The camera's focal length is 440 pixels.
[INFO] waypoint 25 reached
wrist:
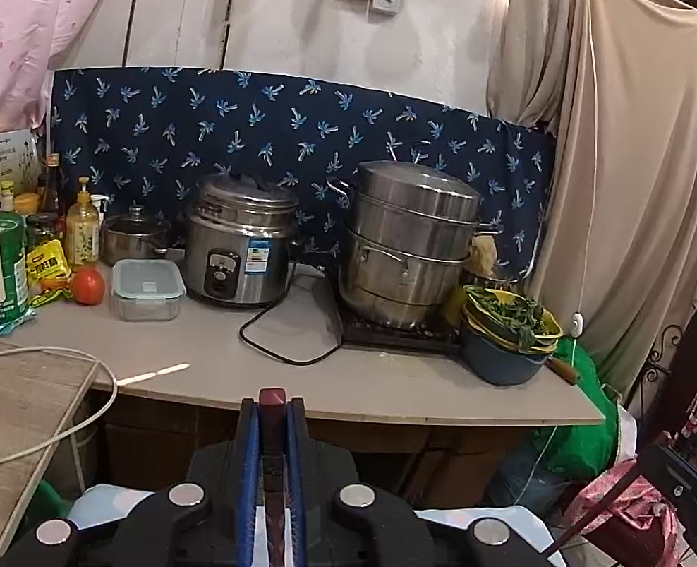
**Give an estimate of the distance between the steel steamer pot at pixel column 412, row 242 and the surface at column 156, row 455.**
~27.2 inches.

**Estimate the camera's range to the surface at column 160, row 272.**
~33.8 inches.

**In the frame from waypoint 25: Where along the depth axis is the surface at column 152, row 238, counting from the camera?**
~38.0 inches.

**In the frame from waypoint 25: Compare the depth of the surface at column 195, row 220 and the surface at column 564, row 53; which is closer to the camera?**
The surface at column 195, row 220.

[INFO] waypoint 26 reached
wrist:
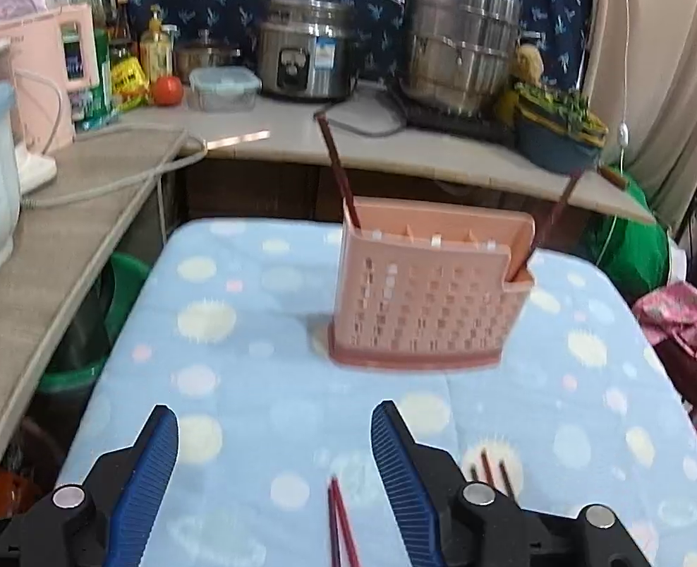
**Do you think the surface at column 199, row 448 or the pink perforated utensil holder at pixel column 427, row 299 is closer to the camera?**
The surface at column 199, row 448.

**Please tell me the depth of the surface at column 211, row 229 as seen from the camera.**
~22.4 inches.

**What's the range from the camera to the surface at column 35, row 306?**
~12.5 inches.

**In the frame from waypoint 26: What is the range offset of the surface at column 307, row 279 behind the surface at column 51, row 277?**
~6.4 inches.

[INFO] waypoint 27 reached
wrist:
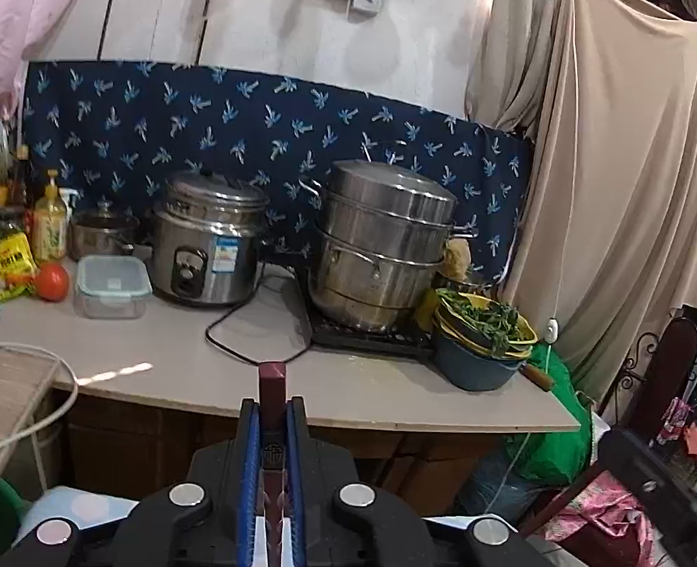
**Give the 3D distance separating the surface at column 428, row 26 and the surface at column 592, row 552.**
~61.3 inches.

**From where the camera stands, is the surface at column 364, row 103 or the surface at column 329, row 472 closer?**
The surface at column 329, row 472.

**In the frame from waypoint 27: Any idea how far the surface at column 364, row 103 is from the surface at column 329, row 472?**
~43.3 inches.

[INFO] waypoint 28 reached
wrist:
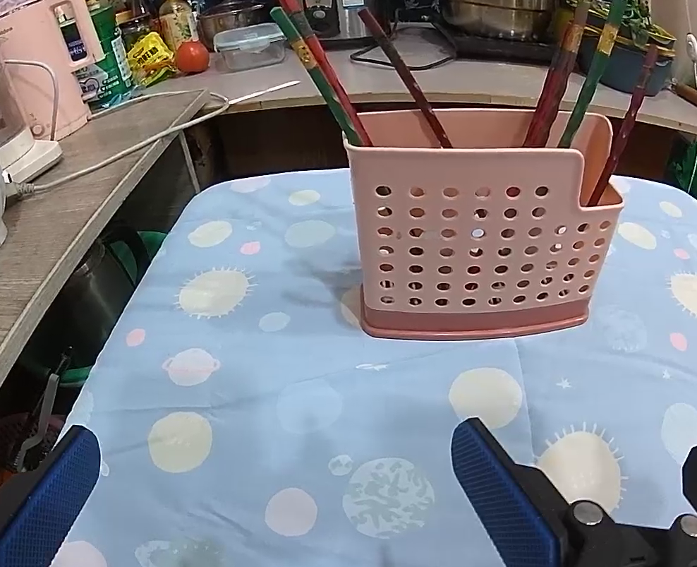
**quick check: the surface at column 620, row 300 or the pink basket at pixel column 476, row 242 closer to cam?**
The pink basket at pixel column 476, row 242.

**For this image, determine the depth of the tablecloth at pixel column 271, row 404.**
~10.8 inches.

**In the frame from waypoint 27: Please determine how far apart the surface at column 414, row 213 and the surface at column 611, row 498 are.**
~38.1 inches.

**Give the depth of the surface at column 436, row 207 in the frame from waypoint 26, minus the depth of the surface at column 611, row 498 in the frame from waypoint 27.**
-22.0 inches.

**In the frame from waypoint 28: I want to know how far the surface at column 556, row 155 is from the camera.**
~8.4 inches.

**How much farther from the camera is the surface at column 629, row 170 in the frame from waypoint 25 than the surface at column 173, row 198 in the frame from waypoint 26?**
8.6 inches.

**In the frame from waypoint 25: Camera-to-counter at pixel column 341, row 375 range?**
~31.3 inches.

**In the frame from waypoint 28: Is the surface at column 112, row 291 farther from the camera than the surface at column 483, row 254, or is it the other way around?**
The surface at column 112, row 291.

